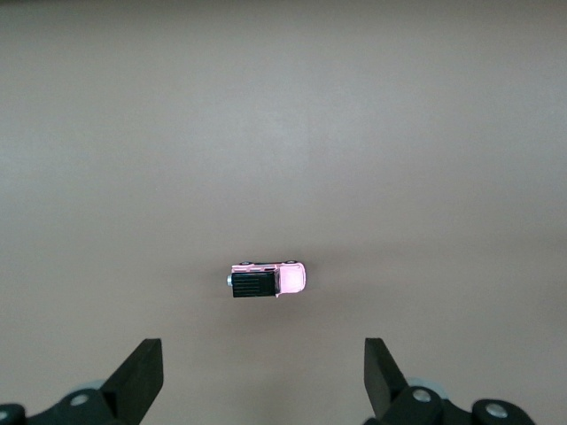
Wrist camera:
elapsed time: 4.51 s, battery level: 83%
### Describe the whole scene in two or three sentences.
A small pink and black toy vehicle sits alone on a plain, grayish surface. Two dark gripper fingers reach in from the bottom left and bottom right corners of the view. The rest of the surface is empty, with soft light reflecting off it.

### What's the forward offset of the jeep seen at x=265, y=280 from the fingertips along the tool axis (centimetres)? No need to be exact. Don't use digits.
thirty-nine centimetres

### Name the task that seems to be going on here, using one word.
Grasping

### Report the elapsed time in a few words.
4.51 s

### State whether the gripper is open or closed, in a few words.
It is open.

